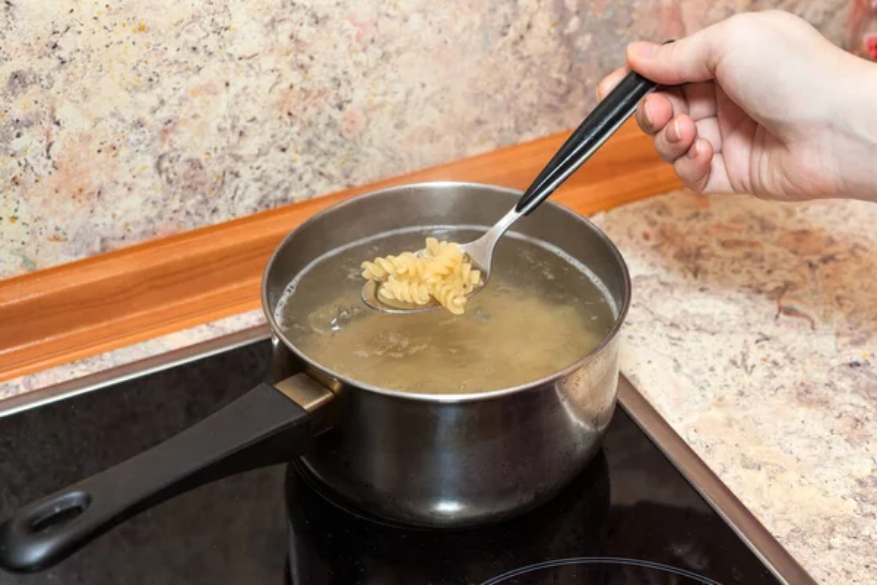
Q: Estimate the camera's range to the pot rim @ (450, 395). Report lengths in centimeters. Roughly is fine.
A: 64 centimeters, roughly.
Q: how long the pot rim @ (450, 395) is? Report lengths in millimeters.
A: I'd say 165 millimeters.
